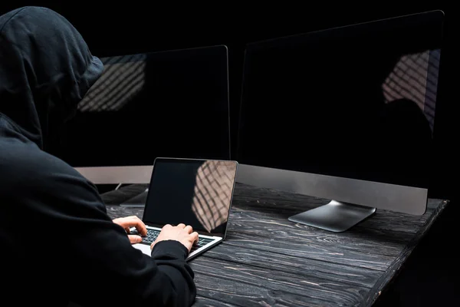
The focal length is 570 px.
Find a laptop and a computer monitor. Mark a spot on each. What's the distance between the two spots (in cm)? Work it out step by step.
Laptop: pixel (189, 199), depth ≈ 150.8 cm
Computer monitor: pixel (344, 117), depth ≈ 150.1 cm
Offset across the image ≈ 46.4 cm
Depth offset = 150.8 − 150.1 = 0.7 cm
Straight-line distance = √(offset across the image² + depth offset²) = √(46.4² + 0.7²) = 46.4 cm
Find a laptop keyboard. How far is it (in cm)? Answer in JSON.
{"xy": [156, 232], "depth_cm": 145.1}
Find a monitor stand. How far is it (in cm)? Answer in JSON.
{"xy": [333, 216], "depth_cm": 158.8}
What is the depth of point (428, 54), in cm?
135.1
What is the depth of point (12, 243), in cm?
98.3
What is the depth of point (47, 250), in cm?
98.9
